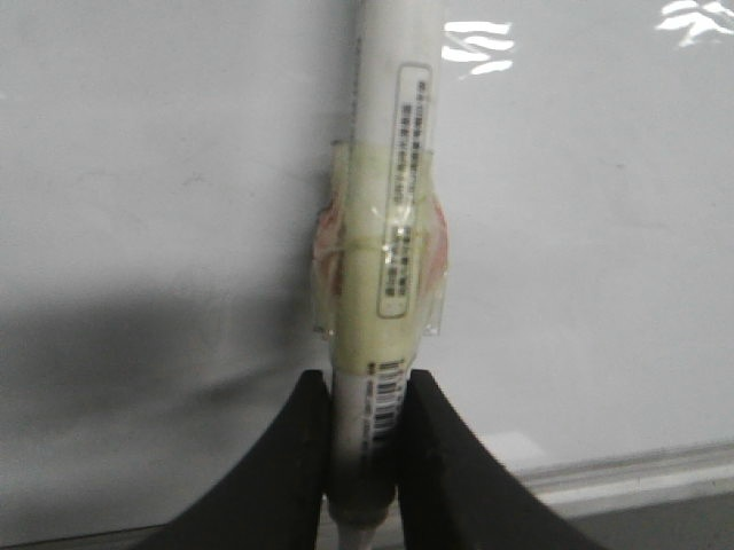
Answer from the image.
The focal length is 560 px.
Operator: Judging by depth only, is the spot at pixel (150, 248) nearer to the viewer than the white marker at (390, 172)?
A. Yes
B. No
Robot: B
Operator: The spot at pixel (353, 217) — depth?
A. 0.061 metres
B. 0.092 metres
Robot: B
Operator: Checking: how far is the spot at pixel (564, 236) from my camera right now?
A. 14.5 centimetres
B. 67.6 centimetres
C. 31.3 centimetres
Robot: A
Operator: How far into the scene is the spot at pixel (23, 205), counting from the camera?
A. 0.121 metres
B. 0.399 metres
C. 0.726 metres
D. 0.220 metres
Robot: A
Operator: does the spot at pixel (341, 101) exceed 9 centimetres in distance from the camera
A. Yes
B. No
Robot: A
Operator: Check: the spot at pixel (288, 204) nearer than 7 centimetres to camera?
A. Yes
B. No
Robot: B
